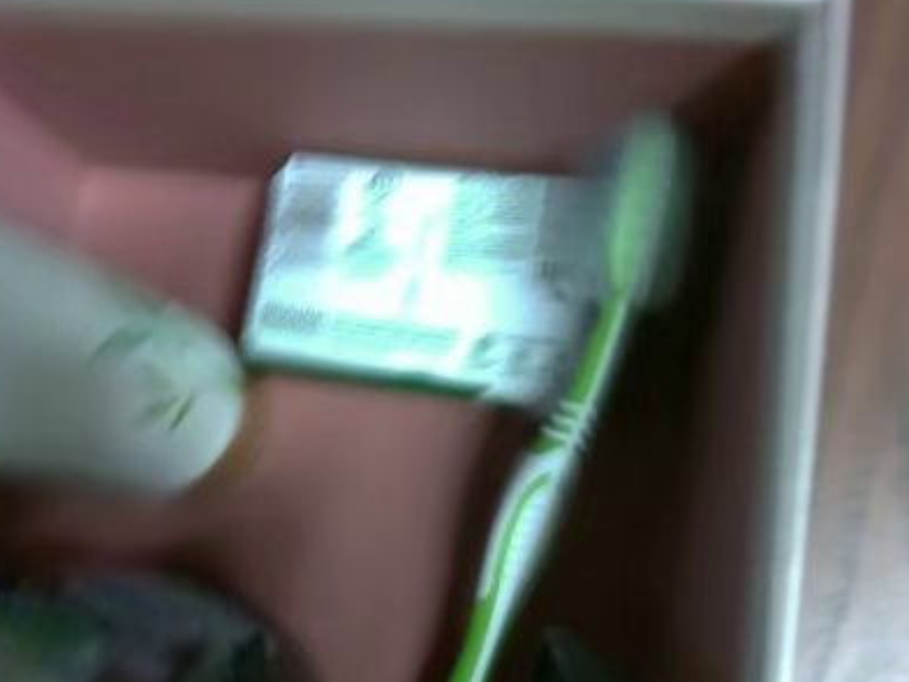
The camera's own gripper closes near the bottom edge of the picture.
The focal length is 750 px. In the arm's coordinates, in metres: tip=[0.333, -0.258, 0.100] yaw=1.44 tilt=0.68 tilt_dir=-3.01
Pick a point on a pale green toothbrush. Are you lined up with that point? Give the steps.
Pale green toothbrush: at (648, 174)
Where the gripper would land if it went straight down: (458, 607)
Offset right in the picture ≈ 0.047 m
Offset up in the picture ≈ 0.095 m
Picture right, in the arm's axes = (cos(yaw), sin(yaw)) = (cos(1.44), sin(1.44)) = (0.130, 0.991)
Picture up, in the arm's axes = (-sin(yaw), cos(yaw)) = (-0.991, 0.130)
Move = offset right × picture right + offset up × picture up = 0.047 × (0.130, 0.991) + 0.095 × (-0.991, 0.130) = (-0.088, 0.059) m
New position = tip + move = (0.333, -0.258) + (-0.088, 0.059) = (0.245, -0.199) m
Length of the move = √((-0.088)² + 0.059²) = 0.106 m
Lined up (within 0.02 m)? 0.106 ≥ 0.02, so no
